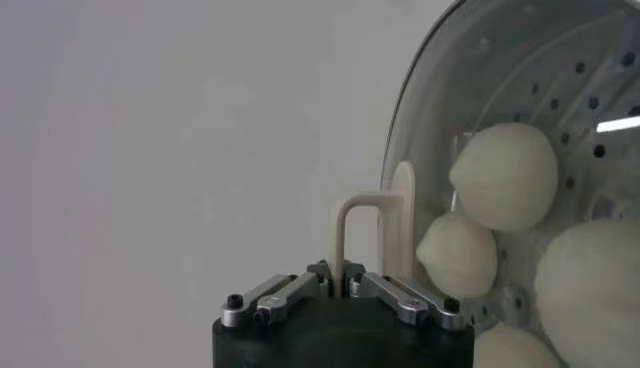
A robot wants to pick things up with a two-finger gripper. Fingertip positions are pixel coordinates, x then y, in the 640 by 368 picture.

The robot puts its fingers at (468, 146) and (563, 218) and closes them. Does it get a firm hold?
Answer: Yes

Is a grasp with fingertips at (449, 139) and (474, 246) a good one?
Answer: No

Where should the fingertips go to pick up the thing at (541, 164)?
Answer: [[489, 118], [534, 240]]

